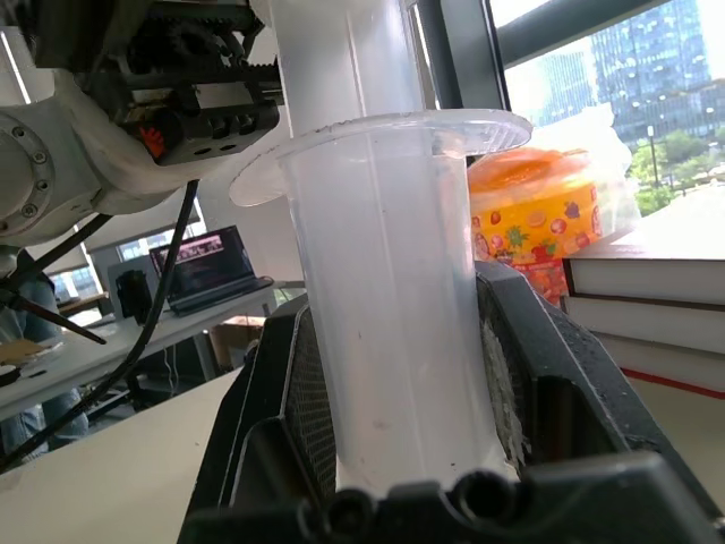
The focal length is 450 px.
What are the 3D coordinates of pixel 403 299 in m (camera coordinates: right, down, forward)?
(0.008, 0.005, 0.076)

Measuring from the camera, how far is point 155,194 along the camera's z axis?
0.215 metres

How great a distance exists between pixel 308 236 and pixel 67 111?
15.8 cm

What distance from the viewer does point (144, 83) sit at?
13.6cm

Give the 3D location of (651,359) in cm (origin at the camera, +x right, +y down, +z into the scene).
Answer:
(21.9, 6.7, 33.0)

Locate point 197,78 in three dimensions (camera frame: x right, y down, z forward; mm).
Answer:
(-52, -62, 144)

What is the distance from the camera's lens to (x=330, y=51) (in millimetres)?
79

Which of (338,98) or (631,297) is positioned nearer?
(338,98)

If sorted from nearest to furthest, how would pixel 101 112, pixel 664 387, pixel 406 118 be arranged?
pixel 406 118
pixel 101 112
pixel 664 387

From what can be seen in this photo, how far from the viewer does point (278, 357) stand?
74 mm

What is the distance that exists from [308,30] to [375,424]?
0.072 m

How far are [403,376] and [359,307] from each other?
1.4cm

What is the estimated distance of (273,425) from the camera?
61 mm

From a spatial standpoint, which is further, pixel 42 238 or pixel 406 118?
pixel 42 238

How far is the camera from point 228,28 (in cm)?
15.0

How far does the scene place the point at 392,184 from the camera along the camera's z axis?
7.4cm

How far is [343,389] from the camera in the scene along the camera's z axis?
0.271 ft

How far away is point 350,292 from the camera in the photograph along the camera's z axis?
7.8 centimetres

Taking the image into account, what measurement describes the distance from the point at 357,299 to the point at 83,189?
17.1cm

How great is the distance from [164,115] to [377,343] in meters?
0.126

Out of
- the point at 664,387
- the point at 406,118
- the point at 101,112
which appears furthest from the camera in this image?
the point at 664,387

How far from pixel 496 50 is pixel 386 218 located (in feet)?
2.812

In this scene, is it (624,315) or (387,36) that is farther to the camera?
(624,315)
